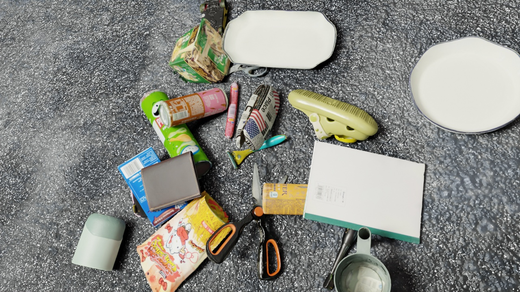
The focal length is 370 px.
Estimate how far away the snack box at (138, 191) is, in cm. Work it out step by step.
Opposite edges: (132, 157), (170, 218)
Real span parallel to the image plane ≈ 15.6 cm
Span in the image = √((170 − 132)² + (218 − 157)²) = 72 px
Distance = focal length × real span / span in the image = 370 × 15.6 / 72 = 80.2 cm
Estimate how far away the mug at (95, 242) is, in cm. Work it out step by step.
Opposite edges: (108, 215), (91, 267)
Real span parallel to the image plane ≈ 11.9 cm
Span in the image = √((108 − 91)² + (267 − 215)²) = 55 px
Distance = focal length × real span / span in the image = 370 × 11.9 / 55 = 80.1 cm
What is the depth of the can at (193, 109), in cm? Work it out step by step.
Opposite edges: (159, 115), (227, 98)
Real span parallel to the image plane ≈ 15.5 cm
Span in the image = √((227 − 159)² + (115 − 98)²) = 70 px
Distance = focal length × real span / span in the image = 370 × 15.5 / 70 = 81.9 cm
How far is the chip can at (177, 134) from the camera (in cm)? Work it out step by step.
Opposite edges: (146, 93), (201, 177)
Real span parallel to the image plane ≈ 22.9 cm
Span in the image = √((201 − 146)² + (177 − 93)²) = 100 px
Distance = focal length × real span / span in the image = 370 × 22.9 / 100 = 84.7 cm
